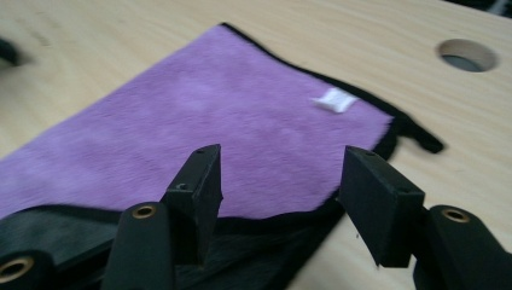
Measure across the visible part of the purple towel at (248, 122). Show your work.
Physical span ≈ 24.3 cm
Opposite edges: (64, 122), (390, 122)
Apparent span = 390 - 64 = 326 px
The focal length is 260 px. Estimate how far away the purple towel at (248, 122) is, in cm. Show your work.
Distance = focal length · physical span / apparent span = 260 · 24.3 / 326 = 19.4 cm
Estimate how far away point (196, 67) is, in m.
0.231
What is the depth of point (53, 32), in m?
0.309
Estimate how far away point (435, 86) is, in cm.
22.1
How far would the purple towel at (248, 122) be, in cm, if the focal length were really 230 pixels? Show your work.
Distance = focal length · physical span / apparent span = 230 · 24.3 / 326 = 17.1 cm
